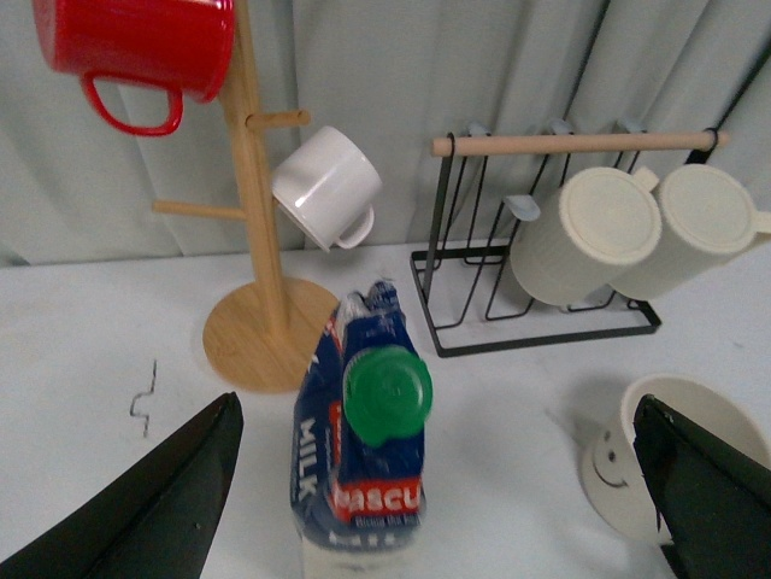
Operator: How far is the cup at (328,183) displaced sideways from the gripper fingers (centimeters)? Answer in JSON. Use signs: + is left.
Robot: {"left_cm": 4.8}
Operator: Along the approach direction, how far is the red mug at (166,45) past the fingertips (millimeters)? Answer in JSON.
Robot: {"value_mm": 160}
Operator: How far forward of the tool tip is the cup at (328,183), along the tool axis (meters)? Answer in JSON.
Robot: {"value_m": 0.249}
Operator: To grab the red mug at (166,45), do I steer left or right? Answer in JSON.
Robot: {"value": "left"}
